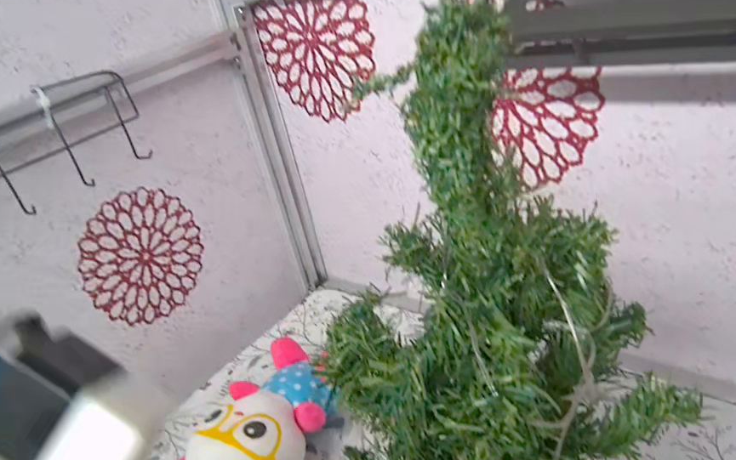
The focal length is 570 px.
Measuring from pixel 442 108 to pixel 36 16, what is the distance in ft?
1.886

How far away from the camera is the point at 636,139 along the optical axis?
0.555 meters

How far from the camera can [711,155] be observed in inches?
20.33

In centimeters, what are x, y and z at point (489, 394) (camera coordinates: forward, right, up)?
(26.5, 5.9, -7.4)

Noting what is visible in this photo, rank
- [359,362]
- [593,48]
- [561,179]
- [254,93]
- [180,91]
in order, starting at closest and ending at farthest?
1. [359,362]
2. [593,48]
3. [561,179]
4. [180,91]
5. [254,93]

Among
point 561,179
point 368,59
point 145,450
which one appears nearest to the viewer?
point 145,450

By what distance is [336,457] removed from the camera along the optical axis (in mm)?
606

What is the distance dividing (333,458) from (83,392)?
48.2 cm

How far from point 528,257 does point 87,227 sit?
0.589 meters

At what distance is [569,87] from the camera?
575 millimetres

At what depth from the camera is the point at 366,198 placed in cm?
83.6

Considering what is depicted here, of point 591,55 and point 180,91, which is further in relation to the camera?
point 180,91

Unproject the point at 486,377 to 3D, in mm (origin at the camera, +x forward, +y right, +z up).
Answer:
(267, 58, -67)

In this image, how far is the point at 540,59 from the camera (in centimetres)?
47.0

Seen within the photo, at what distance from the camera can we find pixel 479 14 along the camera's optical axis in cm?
25.8

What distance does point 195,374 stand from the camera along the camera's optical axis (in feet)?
2.767

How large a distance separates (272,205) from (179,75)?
239 mm

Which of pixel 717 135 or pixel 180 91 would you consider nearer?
pixel 717 135

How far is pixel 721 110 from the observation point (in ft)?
1.630

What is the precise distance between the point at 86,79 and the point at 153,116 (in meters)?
0.094

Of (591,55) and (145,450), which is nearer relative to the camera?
(145,450)

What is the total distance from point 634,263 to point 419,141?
43.5 centimetres

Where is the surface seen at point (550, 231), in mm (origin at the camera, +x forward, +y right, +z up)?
(320, 104, -2)
